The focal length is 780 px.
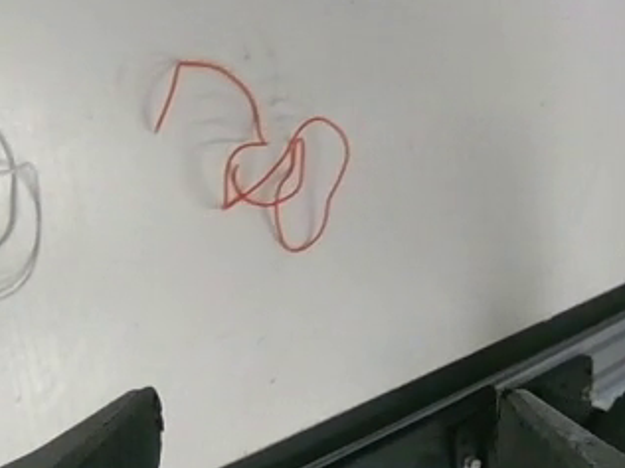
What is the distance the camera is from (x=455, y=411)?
588mm

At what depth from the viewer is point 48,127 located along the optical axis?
0.37m

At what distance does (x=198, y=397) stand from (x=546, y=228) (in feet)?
1.14

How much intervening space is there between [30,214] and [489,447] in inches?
16.28

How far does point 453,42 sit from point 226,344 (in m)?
0.26

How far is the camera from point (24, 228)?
36.7cm

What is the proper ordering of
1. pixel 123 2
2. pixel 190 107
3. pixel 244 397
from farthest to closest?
pixel 244 397, pixel 190 107, pixel 123 2

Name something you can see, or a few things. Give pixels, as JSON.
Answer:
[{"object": "red cable", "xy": [279, 168]}]

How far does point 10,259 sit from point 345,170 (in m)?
0.21

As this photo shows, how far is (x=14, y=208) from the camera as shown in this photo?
363 millimetres

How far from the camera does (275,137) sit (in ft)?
1.50

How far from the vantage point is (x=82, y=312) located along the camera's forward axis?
388 millimetres

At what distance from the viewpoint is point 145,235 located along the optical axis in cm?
40.8

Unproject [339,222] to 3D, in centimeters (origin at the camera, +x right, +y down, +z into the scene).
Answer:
(1.7, -0.7, 49.4)

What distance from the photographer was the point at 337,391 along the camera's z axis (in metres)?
0.51

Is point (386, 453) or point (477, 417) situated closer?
point (386, 453)

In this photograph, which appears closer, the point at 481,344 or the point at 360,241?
the point at 360,241

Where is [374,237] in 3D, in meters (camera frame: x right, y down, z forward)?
(0.041, 0.004, 0.515)
